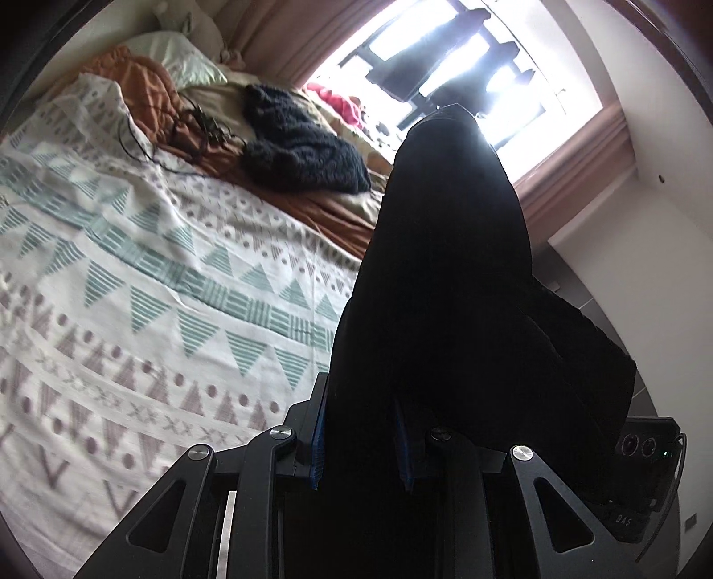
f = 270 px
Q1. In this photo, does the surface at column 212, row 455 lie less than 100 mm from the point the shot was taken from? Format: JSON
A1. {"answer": true}

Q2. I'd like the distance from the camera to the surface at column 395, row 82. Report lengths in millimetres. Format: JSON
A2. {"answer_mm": 1229}

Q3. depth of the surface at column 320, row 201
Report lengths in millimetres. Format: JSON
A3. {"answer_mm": 742}

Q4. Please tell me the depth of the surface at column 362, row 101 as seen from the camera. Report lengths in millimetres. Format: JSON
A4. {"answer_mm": 1449}

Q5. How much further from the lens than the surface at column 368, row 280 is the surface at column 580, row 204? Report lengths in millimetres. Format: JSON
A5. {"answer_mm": 1206}

